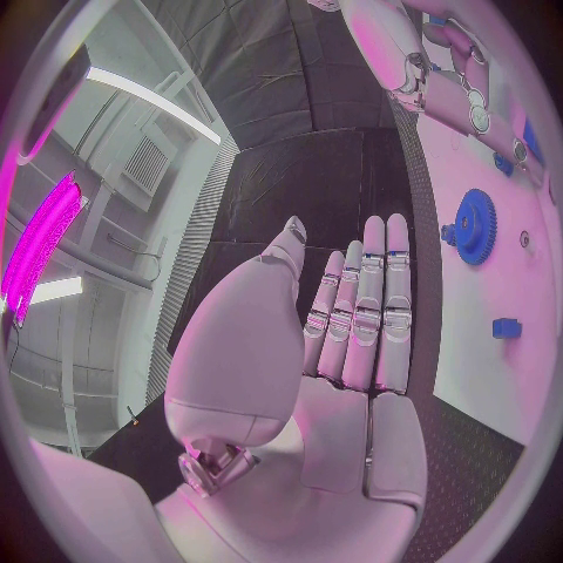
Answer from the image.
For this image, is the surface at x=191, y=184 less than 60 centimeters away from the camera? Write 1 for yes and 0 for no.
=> 0
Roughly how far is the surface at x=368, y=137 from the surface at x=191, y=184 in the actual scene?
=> 164.5 centimeters
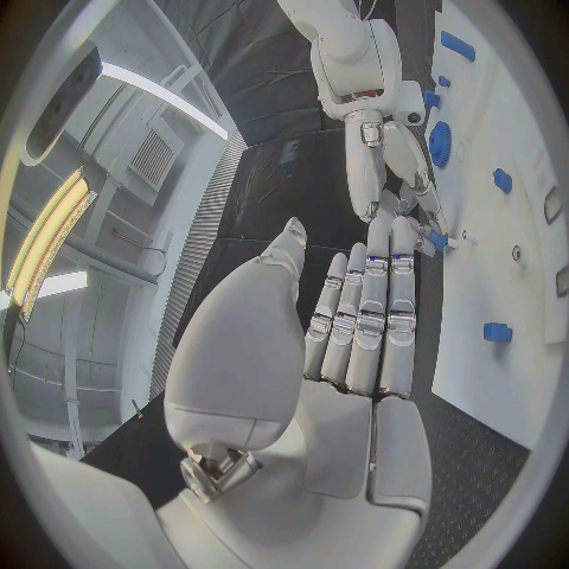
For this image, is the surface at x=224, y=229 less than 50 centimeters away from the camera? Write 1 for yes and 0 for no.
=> 0
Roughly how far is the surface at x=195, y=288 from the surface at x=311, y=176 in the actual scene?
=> 98.6 centimeters
